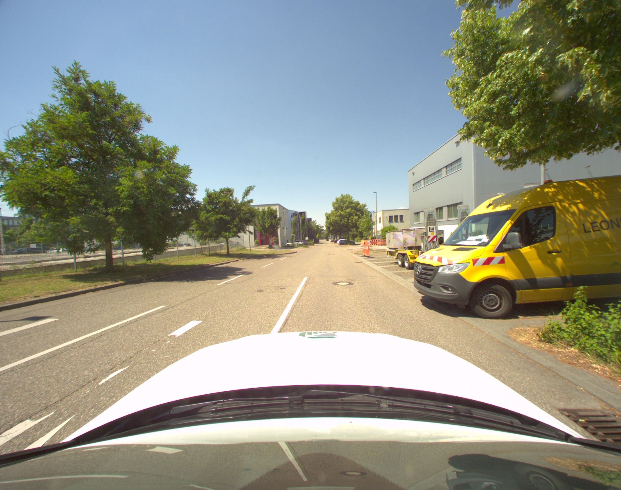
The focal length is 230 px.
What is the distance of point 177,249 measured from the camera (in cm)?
1837

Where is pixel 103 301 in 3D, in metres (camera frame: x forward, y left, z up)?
(6.30, 5.73, -1.55)

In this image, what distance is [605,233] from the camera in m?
4.37

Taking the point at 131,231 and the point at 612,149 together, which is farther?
the point at 131,231

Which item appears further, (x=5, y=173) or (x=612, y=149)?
(x=5, y=173)

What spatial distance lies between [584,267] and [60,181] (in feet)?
50.3

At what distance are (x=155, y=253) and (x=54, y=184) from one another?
5133 mm

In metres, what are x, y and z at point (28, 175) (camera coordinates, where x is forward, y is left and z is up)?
(8.68, 10.68, 2.50)

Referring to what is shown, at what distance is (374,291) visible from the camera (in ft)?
23.8

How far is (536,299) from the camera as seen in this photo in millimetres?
4441

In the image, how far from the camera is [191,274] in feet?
38.0

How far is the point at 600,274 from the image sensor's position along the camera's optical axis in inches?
165

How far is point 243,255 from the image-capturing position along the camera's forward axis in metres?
24.1

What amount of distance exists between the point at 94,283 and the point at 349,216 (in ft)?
150

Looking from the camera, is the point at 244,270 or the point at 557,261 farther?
the point at 244,270

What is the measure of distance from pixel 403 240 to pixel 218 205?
17.6 meters

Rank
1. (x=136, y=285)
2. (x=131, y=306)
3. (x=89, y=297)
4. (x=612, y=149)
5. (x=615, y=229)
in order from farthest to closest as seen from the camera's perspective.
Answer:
(x=136, y=285), (x=89, y=297), (x=131, y=306), (x=615, y=229), (x=612, y=149)

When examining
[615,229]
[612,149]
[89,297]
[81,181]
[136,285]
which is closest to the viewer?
[612,149]

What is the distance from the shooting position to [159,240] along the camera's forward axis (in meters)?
10.1

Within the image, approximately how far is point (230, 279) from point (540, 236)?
393 inches

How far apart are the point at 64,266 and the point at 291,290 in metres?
12.4

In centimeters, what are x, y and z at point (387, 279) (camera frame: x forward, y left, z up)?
(942, -295, -143)

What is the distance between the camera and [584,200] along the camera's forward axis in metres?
4.44
